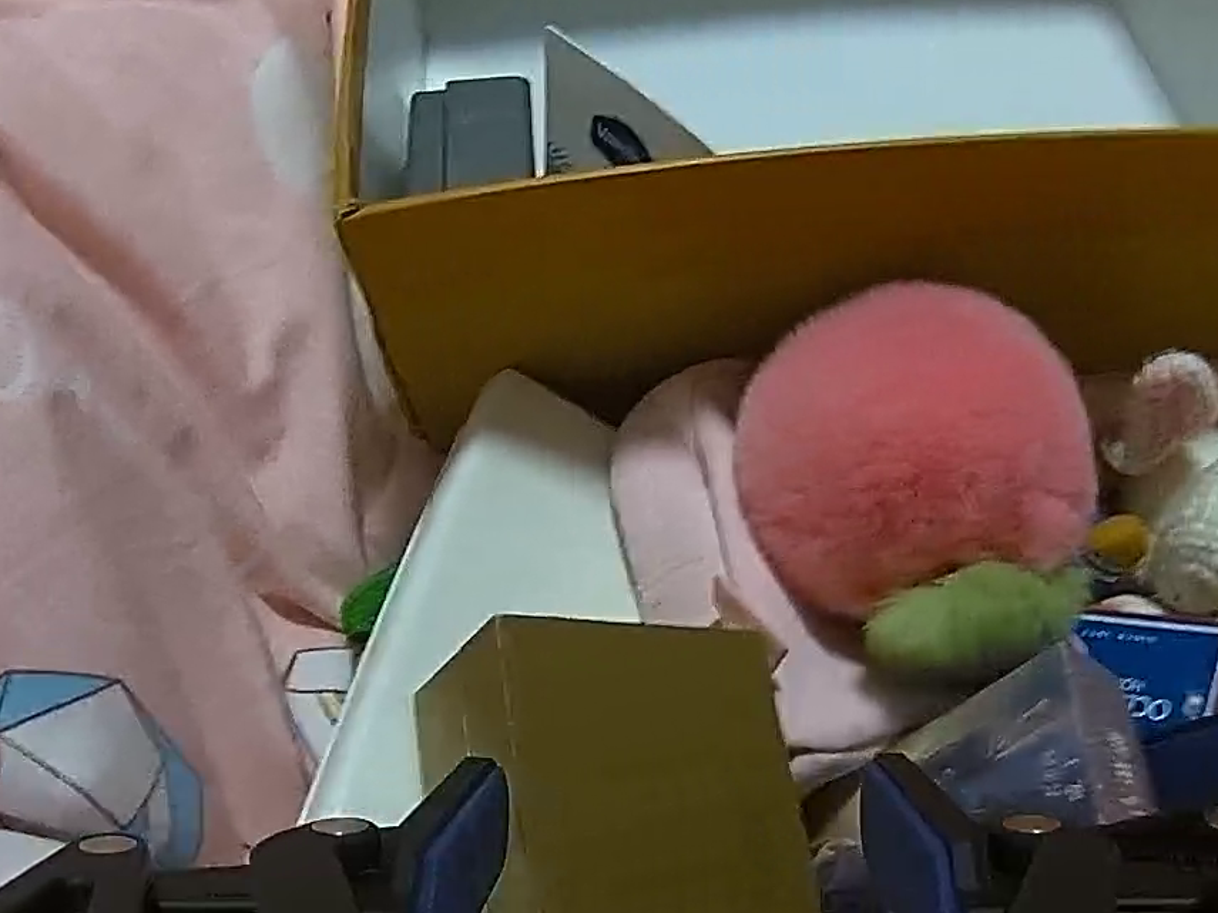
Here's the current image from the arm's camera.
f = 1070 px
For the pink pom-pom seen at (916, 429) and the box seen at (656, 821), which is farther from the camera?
pink pom-pom
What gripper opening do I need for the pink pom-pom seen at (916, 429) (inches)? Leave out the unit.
3.2
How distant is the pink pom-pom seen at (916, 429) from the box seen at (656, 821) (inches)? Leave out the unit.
3.8
